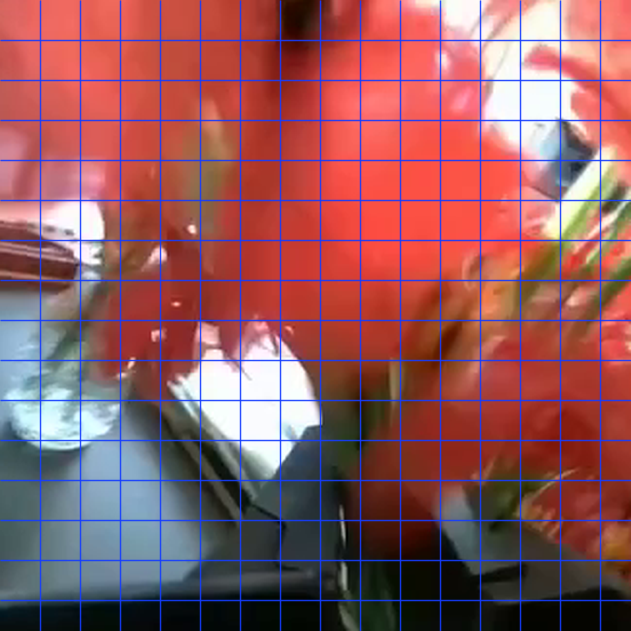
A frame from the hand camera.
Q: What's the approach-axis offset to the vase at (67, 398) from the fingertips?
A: about 10.4 inches
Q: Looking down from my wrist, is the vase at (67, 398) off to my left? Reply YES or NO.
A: YES
